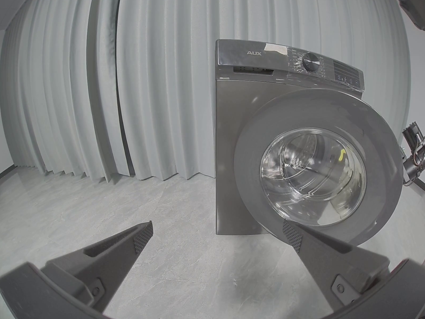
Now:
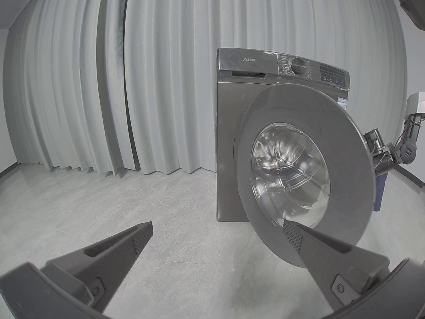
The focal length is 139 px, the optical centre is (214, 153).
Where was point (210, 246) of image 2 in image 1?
[209, 262]
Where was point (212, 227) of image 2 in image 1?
[211, 240]
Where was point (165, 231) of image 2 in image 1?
[160, 245]
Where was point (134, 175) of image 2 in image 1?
[128, 181]
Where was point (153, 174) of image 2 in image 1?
[148, 180]
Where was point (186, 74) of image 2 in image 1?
[182, 73]
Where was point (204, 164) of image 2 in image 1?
[202, 169]
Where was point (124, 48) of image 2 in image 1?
[116, 45]
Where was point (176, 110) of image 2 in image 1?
[171, 111]
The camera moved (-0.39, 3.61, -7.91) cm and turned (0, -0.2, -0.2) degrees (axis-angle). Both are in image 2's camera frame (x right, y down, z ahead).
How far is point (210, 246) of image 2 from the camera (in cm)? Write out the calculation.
Match in image 1: (209, 262)
Lens distortion: too large to triangulate
Depth ≈ 60.7 cm
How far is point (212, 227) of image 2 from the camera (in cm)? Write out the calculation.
Match in image 1: (211, 240)
Lens distortion: too large to triangulate
Depth ≈ 72.0 cm
